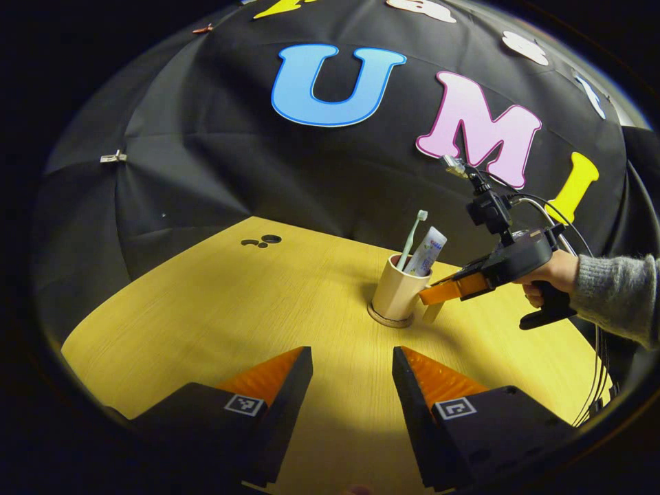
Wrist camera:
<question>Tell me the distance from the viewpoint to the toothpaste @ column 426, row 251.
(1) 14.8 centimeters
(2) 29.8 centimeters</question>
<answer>2</answer>
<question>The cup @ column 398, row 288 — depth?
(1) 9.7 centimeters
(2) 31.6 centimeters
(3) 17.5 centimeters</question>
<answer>2</answer>
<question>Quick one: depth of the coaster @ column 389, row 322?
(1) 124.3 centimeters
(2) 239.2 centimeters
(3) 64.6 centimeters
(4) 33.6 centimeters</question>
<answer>4</answer>
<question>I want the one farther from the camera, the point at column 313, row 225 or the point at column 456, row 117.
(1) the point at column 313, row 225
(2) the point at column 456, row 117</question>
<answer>1</answer>
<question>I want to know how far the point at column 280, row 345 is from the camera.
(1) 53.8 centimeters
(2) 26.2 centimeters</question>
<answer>2</answer>
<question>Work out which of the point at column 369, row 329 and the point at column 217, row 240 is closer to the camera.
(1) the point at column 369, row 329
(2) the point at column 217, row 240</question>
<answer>1</answer>
